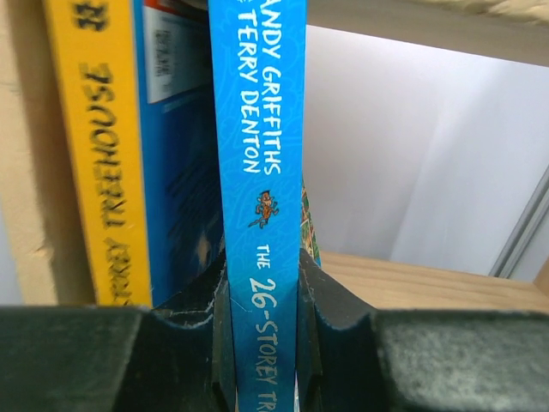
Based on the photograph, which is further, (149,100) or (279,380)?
(279,380)

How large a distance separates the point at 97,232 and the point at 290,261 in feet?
0.194

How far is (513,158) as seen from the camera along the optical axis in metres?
0.568

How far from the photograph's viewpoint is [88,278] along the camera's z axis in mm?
148

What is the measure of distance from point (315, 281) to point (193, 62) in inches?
3.65

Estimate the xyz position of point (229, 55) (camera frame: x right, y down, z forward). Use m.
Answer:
(-0.011, -0.036, 0.078)

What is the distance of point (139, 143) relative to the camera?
0.091 metres

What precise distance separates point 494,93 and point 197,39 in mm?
503

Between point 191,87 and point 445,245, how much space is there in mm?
635

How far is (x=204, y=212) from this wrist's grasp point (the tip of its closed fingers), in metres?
0.040

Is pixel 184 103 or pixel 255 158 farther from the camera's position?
pixel 184 103

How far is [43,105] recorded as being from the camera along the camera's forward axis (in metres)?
0.107

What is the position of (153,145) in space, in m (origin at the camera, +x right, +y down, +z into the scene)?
(-0.037, -0.019, 0.100)

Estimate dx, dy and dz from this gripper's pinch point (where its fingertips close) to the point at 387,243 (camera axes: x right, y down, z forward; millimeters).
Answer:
(191, 39, 417)

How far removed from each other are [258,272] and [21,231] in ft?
0.286

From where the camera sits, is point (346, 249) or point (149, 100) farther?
point (346, 249)

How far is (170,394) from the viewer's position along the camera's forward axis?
1.74 inches

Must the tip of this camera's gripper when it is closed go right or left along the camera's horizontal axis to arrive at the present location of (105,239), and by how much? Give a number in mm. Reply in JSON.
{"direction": "left", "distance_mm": 50}

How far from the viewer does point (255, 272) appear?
0.103m

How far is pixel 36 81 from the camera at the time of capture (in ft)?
0.339

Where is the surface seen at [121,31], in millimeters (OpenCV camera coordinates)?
(-37, -43, 79)

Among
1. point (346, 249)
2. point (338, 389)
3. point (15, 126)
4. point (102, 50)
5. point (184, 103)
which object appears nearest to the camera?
point (338, 389)

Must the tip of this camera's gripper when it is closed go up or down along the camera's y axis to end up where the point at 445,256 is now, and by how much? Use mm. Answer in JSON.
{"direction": "down", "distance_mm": 74}

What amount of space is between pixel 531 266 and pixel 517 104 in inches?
14.19

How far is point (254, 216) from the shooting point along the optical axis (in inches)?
3.78

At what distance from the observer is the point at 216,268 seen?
111mm

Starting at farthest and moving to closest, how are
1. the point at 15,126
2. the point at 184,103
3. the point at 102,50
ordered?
the point at 184,103
the point at 15,126
the point at 102,50
